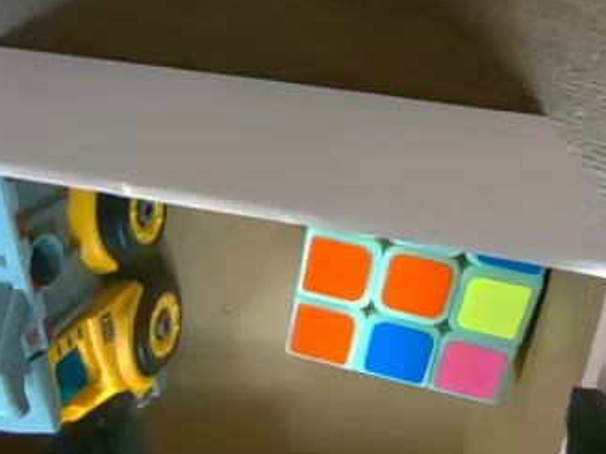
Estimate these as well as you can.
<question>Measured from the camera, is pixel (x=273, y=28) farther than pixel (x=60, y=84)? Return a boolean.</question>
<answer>True</answer>
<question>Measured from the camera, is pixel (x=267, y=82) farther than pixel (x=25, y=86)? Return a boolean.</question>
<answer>True</answer>
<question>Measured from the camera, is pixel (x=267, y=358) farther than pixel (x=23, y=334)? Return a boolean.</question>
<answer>True</answer>
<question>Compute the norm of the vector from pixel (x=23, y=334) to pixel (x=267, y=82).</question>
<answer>3.9 inches</answer>
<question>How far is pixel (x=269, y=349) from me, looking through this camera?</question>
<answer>9.0 inches</answer>
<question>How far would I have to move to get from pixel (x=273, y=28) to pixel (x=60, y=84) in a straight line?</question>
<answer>2.5 inches</answer>
